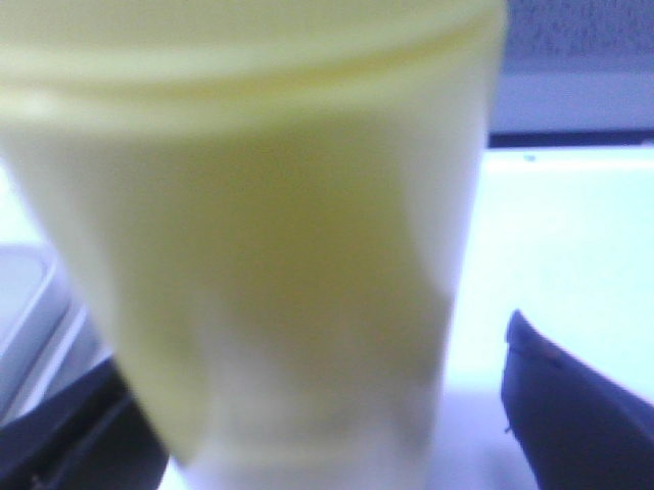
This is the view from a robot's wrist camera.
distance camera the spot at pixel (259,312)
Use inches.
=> about 4.6 in
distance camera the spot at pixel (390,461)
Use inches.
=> about 5.6 in
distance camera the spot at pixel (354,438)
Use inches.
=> about 4.9 in
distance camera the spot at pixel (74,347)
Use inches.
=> about 7.4 in
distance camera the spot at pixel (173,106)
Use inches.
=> about 7.2 in
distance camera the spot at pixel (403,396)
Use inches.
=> about 6.5 in
